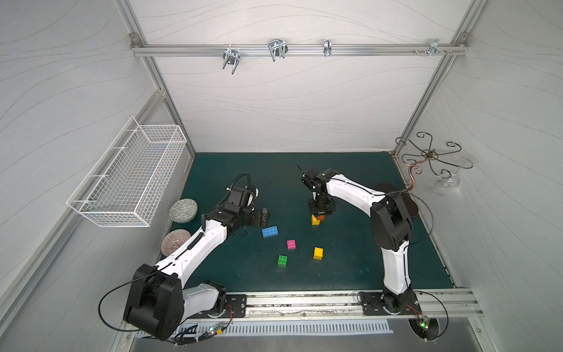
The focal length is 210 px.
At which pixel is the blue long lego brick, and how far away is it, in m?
(267, 232), 0.916 m
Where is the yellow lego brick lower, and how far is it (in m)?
(318, 252), 0.835 m
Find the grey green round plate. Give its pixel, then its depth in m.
(182, 211), 0.977 m
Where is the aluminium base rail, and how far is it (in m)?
(440, 304), 0.681 m
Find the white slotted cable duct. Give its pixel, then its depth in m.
(201, 328), 0.710 m
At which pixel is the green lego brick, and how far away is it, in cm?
(282, 260), 81.8 cm
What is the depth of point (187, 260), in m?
0.460
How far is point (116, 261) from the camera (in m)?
0.702
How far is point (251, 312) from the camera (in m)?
0.738
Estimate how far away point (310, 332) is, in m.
0.709
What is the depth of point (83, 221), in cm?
57.6
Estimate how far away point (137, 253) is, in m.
0.799
